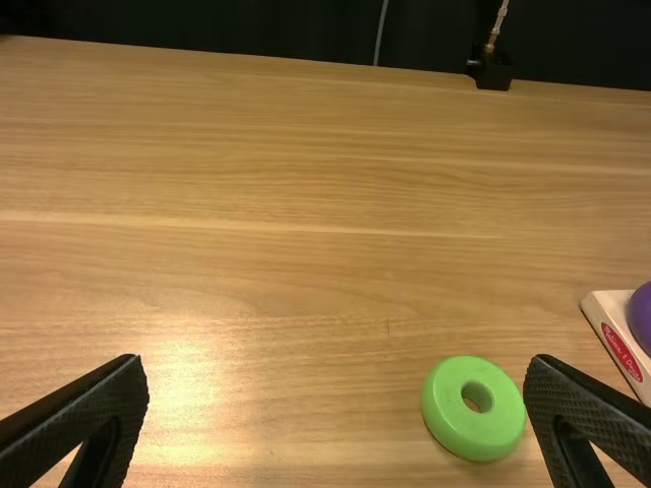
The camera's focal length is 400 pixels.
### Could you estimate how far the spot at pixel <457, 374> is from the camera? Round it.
8 in

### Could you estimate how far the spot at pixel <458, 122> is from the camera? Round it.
18 in

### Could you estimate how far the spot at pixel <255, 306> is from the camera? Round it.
10 in

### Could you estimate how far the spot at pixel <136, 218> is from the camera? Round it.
12 in

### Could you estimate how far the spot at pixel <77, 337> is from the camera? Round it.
9 in

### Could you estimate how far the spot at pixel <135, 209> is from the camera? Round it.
12 in

